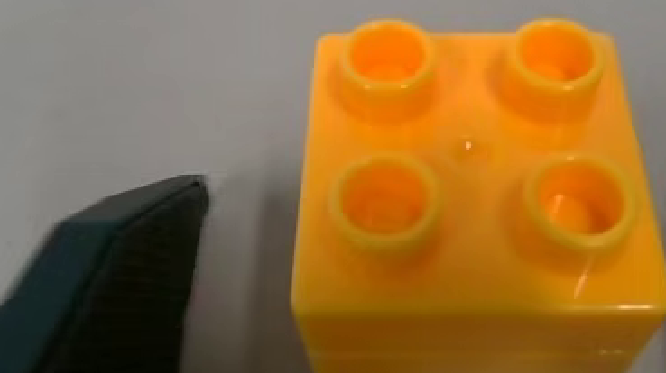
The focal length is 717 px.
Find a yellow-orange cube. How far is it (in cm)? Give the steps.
Position in the image: (473, 245)
Edge pixels: (299, 228), (657, 228)
Size in the image = 657 − 299 = 358 px
Actual size ≈ 3.3 cm
Distance from the camera = focal length × actual size / size in the image = 717 × 3.3 / 358 = 6.6 cm
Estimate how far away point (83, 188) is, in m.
0.10
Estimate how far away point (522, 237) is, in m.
0.06
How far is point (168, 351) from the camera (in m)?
0.08
